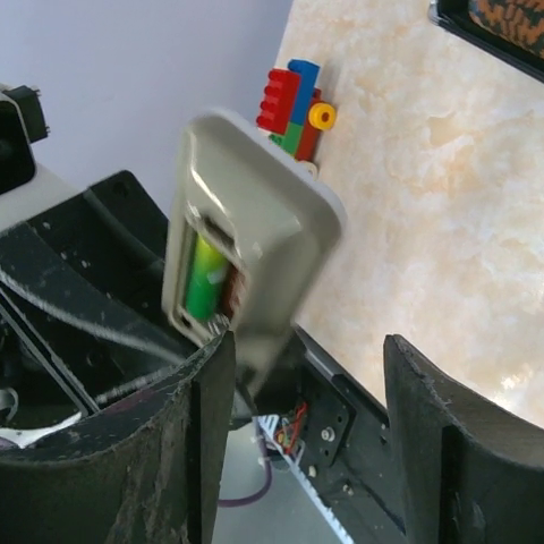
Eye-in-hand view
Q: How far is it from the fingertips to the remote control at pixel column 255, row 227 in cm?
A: 4.8 cm
